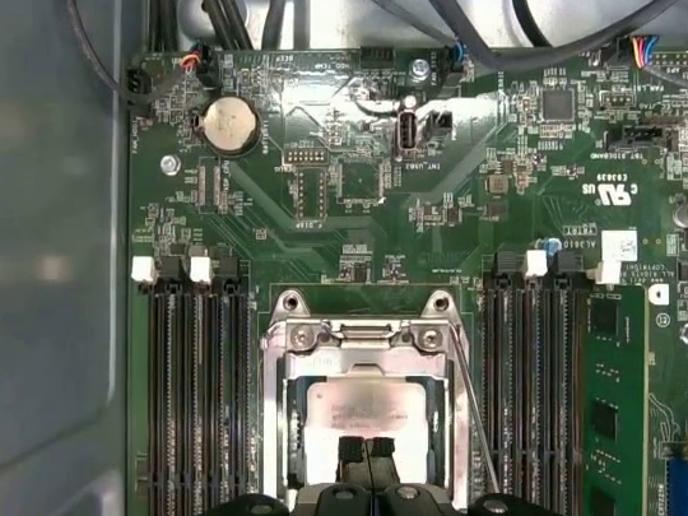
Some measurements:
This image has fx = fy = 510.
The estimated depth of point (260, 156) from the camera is nineteen centimetres.
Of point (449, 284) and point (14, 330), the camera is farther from point (449, 284).
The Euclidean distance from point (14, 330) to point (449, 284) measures fourteen centimetres.
